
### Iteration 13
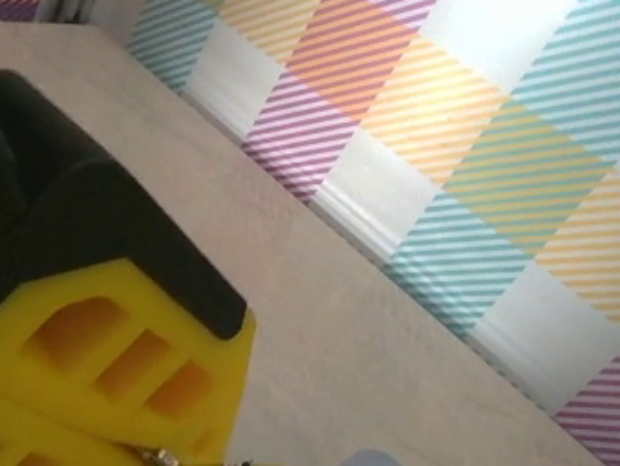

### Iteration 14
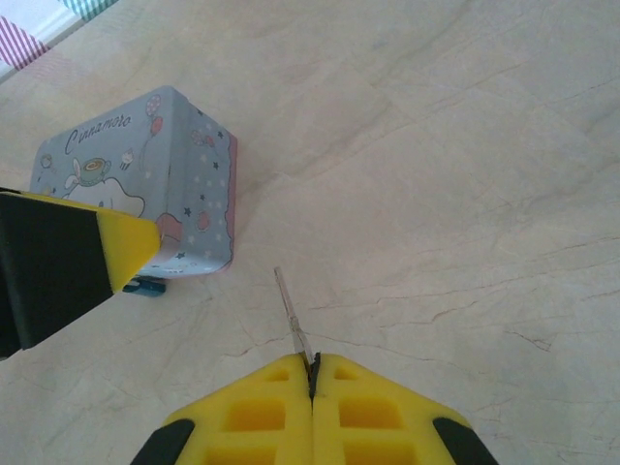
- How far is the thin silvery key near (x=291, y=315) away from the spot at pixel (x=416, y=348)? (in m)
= 0.087
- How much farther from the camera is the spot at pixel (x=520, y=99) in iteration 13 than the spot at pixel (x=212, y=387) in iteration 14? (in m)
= 0.264
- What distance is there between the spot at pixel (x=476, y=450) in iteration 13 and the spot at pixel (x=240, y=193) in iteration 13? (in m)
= 0.263
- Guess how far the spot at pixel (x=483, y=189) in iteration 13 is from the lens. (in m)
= 0.572
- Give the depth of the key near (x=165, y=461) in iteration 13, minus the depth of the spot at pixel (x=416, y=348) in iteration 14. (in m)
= -0.129
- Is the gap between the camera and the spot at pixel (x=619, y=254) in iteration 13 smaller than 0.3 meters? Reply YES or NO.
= NO.
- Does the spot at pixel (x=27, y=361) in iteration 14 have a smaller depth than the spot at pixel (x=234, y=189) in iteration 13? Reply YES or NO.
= YES.
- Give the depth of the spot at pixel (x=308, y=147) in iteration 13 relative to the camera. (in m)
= 0.640
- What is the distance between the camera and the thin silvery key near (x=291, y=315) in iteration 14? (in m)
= 0.266
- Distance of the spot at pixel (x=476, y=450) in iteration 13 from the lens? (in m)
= 0.475
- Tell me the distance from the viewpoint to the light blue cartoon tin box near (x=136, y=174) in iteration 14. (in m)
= 0.266
